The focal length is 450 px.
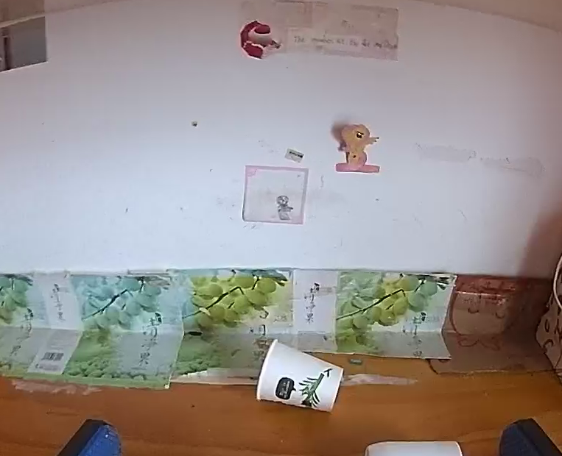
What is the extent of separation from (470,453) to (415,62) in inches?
16.99

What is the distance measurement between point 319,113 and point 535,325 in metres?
0.450

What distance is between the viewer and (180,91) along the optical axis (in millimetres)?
473

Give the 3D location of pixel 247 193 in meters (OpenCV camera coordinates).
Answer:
(-0.038, -0.040, 0.524)

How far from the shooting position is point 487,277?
1.857 ft

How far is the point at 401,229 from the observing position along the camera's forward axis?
1.771 ft

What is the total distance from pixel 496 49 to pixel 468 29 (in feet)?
0.132

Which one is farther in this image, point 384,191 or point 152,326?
point 152,326

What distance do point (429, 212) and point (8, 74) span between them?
54.1cm

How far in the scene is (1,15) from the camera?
0.341 m

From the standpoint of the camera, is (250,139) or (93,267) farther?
(93,267)

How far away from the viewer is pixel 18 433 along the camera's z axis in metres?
0.428

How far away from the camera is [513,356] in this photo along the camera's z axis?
55.4cm

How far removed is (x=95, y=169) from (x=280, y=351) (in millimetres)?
305

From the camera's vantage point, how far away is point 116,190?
522mm

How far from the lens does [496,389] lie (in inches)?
19.82

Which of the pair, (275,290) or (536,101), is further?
(275,290)

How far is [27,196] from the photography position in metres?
0.522

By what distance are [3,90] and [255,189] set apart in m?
0.342

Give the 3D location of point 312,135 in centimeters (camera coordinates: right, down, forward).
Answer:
(3.4, -10.3, 49.4)

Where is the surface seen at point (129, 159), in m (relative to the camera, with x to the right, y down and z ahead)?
(-0.176, -0.084, 0.505)
